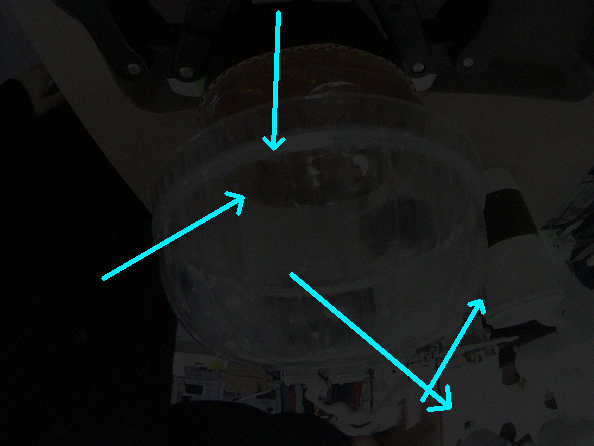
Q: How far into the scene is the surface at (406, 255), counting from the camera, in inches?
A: 3.0
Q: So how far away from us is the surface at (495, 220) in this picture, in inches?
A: 12.0
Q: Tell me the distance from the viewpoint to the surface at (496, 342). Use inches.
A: 79.1
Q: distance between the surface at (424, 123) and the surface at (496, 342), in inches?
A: 101.6
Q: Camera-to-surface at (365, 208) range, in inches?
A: 2.9
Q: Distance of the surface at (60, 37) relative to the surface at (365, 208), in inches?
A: 10.4
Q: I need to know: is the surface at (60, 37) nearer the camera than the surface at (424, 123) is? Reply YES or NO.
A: NO
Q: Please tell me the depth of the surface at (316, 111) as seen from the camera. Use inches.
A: 2.7
